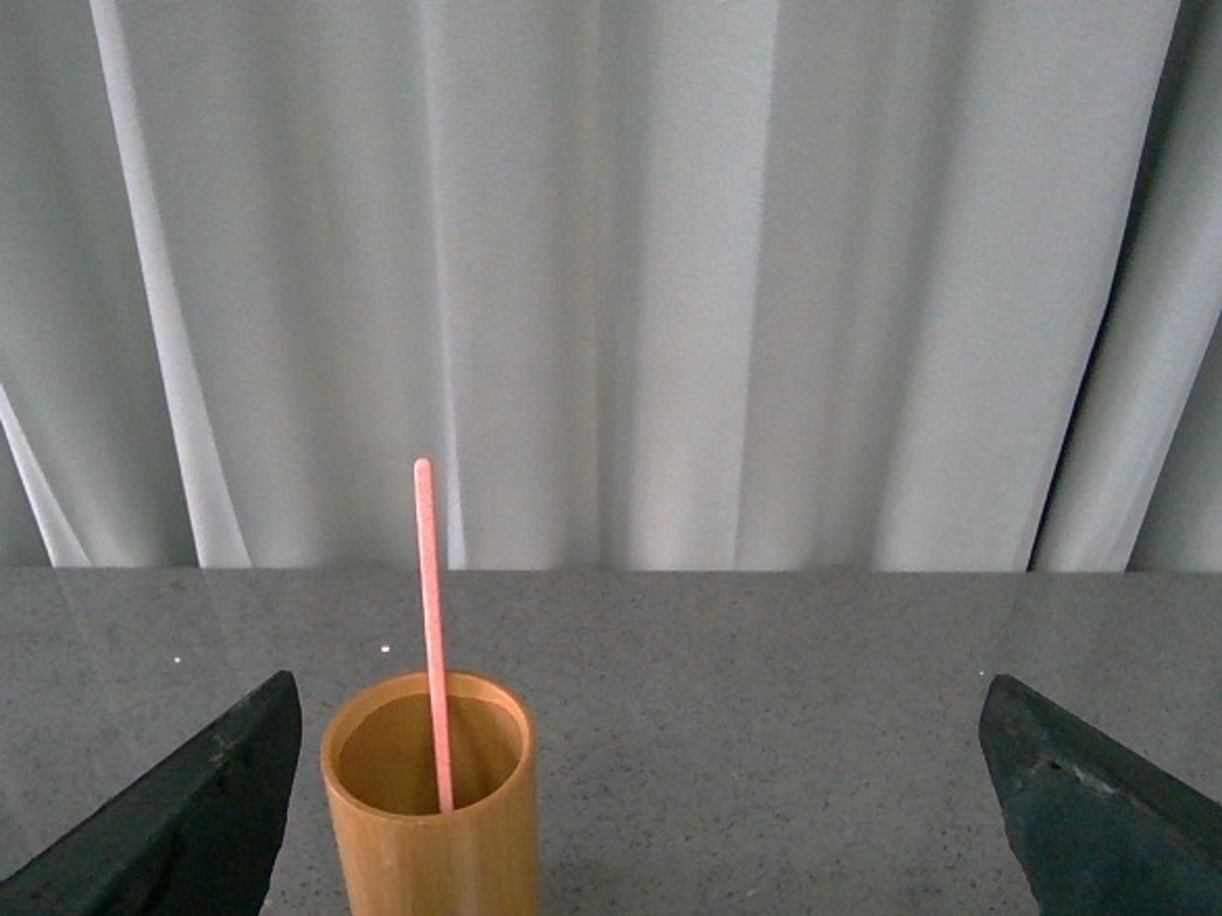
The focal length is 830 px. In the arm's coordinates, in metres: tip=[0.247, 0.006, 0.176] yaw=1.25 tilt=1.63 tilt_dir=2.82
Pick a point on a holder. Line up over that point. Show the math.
Holder: pixel (434, 854)
Where the gripper would land: below the picture
Error right in the picture ≈ -0.056 m
Error up in the picture ≈ 0.125 m
Picture right, in the arm's axes = (cos(yaw), sin(yaw)) = (cos(1.25), sin(1.25)) = (0.315, 0.949)
Picture up, in the arm's axes = (-sin(yaw), cos(yaw)) = (-0.949, 0.315)
Move = error right · picture right + error up · picture up = -0.056 · (0.315, 0.949) + 0.125 · (-0.949, 0.315) = (-0.136, -0.014) m
New position = tip + move = (0.247, 0.006) + (-0.136, -0.014) = (0.111, -0.008) m
Distance to move = √((-0.136)² + (-0.014)²) = 0.137 m
Already lined up (within 0.02 m)? 0.137 ≥ 0.02, so no
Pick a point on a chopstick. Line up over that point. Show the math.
Chopstick: pixel (434, 627)
Where the gripper would land: below the picture
Error right in the picture ≈ -0.063 m
Error up in the picture ≈ 0.205 m
Picture right, in the arm's axes = (cos(yaw), sin(yaw)) = (cos(1.25), sin(1.25)) = (0.315, 0.949)
Picture up, in the arm's axes = (-sin(yaw), cos(yaw)) = (-0.949, 0.315)
Move = error right · picture right + error up · picture up = -0.063 · (0.315, 0.949) + 0.205 · (-0.949, 0.315) = (-0.214, 0.005) m
New position = tip + move = (0.247, 0.006) + (-0.214, 0.005) = (0.033, 0.011) m
Distance to move = √((-0.214)² + 0.005²) = 0.214 m
Already lined up (within 0.02 m)? 0.214 ≥ 0.02, so no
